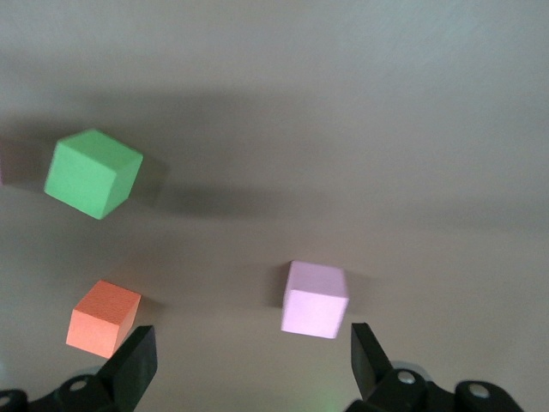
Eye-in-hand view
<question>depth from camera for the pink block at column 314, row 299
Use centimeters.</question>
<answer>The depth is 36cm.</answer>
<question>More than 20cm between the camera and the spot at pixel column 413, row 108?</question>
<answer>yes</answer>
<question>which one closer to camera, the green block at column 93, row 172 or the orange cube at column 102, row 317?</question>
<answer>It looks like the green block is nearer.</answer>
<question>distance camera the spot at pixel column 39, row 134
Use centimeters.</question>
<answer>The depth is 37cm.</answer>
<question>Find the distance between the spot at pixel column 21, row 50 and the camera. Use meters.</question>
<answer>Around 0.33m.</answer>
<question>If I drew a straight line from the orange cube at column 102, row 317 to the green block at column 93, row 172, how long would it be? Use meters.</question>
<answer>My estimate is 0.19m.</answer>
